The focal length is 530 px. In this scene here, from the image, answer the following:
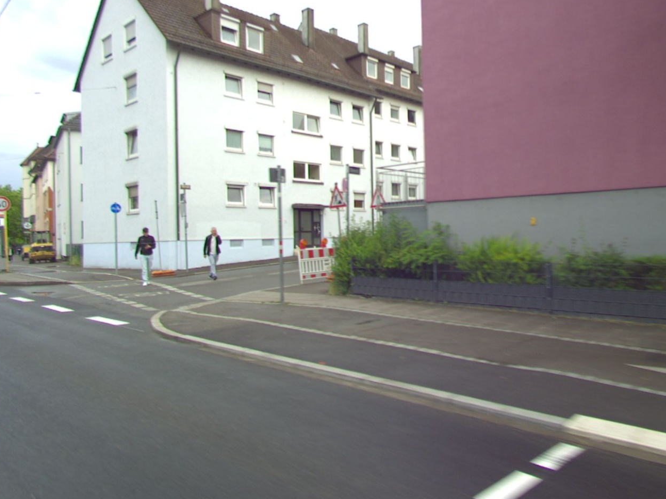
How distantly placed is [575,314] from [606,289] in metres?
0.70

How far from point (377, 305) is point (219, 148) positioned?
1768 centimetres

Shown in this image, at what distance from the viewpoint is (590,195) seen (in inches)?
368

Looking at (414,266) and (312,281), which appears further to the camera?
(312,281)

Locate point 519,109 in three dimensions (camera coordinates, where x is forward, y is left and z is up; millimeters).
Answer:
(10350, -3803, 2760)

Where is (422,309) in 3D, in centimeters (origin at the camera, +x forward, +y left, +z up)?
(985, -169, -110)

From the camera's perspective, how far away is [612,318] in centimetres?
814

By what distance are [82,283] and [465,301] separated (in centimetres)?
1588

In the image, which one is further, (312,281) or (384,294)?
(312,281)

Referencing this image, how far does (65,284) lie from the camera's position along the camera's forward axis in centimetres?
2070

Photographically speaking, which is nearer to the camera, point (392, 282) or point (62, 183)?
point (392, 282)

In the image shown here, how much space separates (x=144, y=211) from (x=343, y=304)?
1797cm

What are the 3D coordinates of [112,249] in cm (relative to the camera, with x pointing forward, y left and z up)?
(2887, 1122, 3)

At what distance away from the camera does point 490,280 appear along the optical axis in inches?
395

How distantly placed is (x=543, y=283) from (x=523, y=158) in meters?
2.62

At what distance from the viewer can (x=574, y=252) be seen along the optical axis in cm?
905

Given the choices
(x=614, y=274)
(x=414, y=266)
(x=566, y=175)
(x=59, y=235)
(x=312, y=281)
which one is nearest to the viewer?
(x=614, y=274)

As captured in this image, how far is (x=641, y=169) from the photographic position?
28.4 feet

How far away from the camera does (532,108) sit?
10.1 metres

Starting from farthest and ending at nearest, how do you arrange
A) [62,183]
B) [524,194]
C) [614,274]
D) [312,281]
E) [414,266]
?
[62,183] → [312,281] → [414,266] → [524,194] → [614,274]

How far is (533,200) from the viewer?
10.2 metres

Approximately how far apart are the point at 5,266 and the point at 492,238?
26.1 metres

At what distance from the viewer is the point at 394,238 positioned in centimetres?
1217
